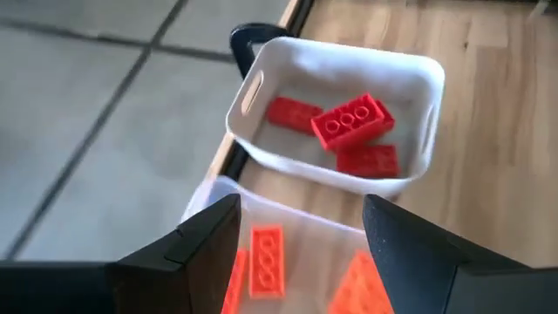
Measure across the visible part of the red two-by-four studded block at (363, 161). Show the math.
Real span ≈ 6.3 cm
Opposite edges: (336, 161), (397, 161)
Span in pixels = 397 − 336 = 61 px
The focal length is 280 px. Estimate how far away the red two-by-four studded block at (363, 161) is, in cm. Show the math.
Depth = focal length × real span / span in pixels = 280 × 6.3 / 61 = 28.9 cm
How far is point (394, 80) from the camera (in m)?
0.319
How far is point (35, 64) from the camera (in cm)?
199.6
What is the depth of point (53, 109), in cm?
176.5
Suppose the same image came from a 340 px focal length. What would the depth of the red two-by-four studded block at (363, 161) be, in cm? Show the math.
Depth = focal length × real span / span in pixels = 340 × 6.3 / 61 = 35.1 cm
